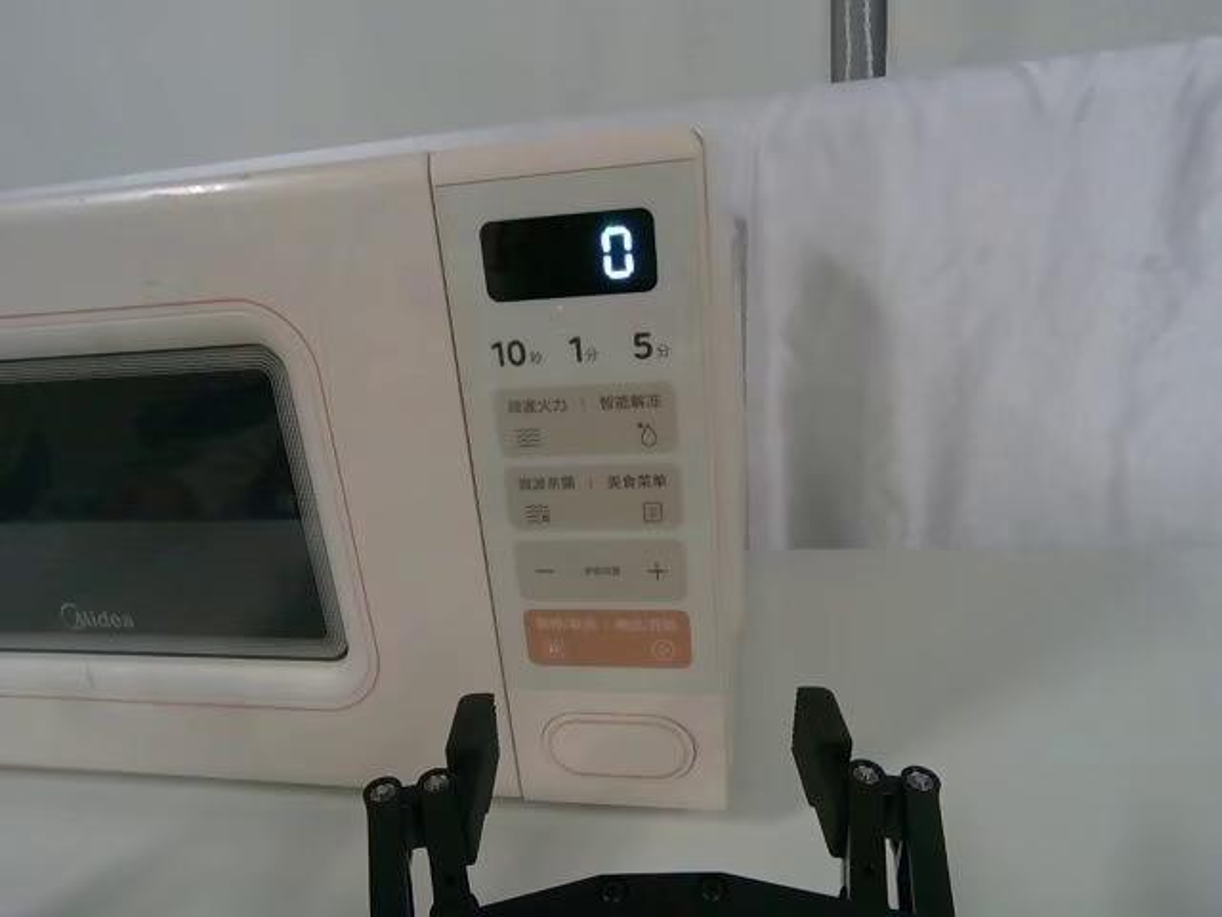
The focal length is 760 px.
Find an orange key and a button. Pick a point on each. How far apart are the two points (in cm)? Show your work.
Orange key: pixel (611, 639), depth ≈ 26.1 cm
Button: pixel (619, 746), depth ≈ 27.6 cm
Offset across the image ≈ 4.3 cm
Depth offset = 27.6 − 26.1 = 1.5 cm
Distance = √(offset across the image² + depth offset²) = √(4.3² + 1.5²) = 4.6 cm
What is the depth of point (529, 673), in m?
0.27
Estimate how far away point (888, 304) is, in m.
0.53
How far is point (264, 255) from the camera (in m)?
0.24
